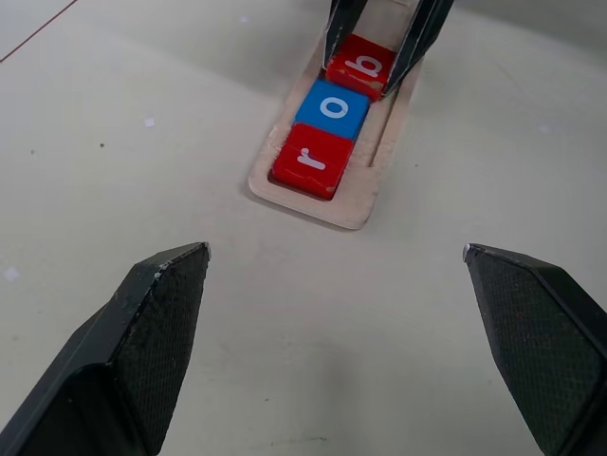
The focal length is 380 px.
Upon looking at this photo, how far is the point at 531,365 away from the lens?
0.241 ft

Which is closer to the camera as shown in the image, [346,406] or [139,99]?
[346,406]

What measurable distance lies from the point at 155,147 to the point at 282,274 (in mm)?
91

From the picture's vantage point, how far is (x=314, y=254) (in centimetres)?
16.5

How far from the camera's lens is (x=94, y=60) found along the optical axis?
0.21 metres

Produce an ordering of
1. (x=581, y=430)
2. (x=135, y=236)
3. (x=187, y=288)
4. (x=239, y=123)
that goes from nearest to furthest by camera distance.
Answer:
(x=581, y=430), (x=187, y=288), (x=135, y=236), (x=239, y=123)

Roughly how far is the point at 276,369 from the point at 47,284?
10.1cm

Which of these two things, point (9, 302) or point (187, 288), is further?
point (9, 302)

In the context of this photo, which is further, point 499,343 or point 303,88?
point 303,88

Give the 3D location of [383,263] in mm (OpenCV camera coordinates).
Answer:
(35, 15, 164)

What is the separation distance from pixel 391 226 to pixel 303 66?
0.351 ft

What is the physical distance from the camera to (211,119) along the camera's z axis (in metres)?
0.19

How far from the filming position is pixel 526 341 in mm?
75

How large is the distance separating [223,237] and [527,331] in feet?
0.41

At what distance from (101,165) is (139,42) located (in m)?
0.09

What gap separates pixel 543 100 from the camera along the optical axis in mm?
209

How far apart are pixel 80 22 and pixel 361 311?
231 millimetres

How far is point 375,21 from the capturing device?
0.23m

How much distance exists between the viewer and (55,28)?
0.710ft

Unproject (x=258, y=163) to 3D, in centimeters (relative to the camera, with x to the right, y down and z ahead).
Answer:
(-2.2, -3.1, 18.1)

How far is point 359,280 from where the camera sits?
0.16 metres

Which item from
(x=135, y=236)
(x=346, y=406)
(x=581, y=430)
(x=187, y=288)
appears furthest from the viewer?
(x=135, y=236)

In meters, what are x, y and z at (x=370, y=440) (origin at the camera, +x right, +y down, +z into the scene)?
(0.024, 0.076, 0.133)
